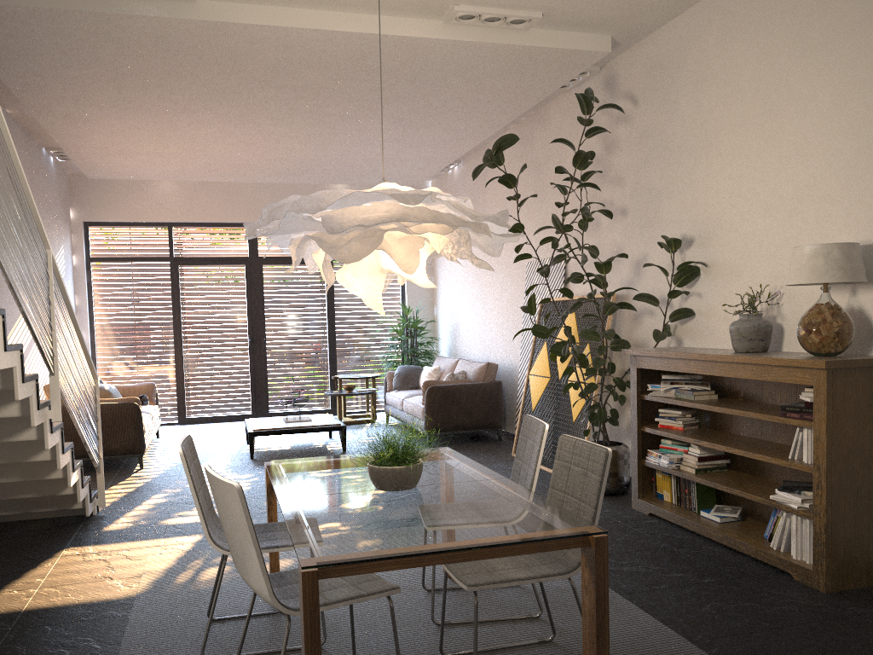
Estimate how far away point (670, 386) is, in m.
5.300
